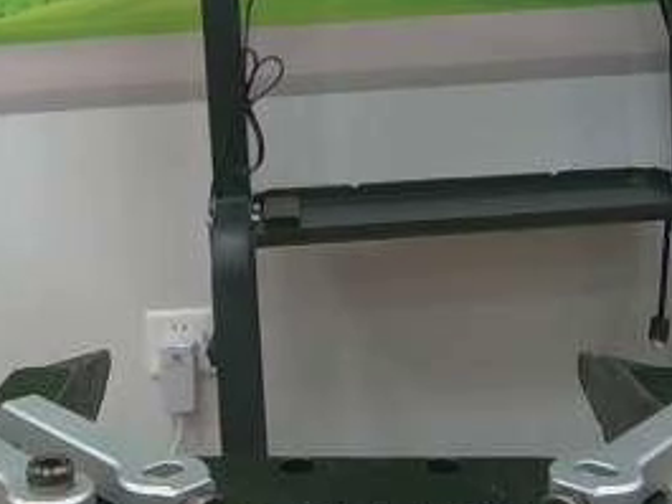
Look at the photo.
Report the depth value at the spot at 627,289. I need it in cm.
126.6

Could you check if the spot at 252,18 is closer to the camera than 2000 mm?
yes

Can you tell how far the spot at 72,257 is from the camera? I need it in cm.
123.8

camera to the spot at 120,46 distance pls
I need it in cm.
118.4

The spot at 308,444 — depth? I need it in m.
1.294

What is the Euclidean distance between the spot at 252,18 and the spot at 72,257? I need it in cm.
37.3

